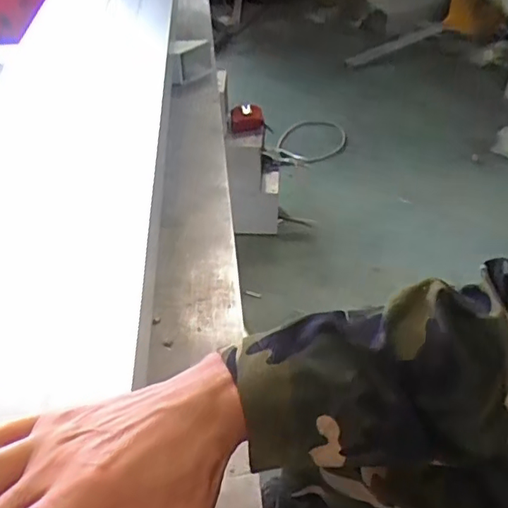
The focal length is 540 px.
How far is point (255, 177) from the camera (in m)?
1.109
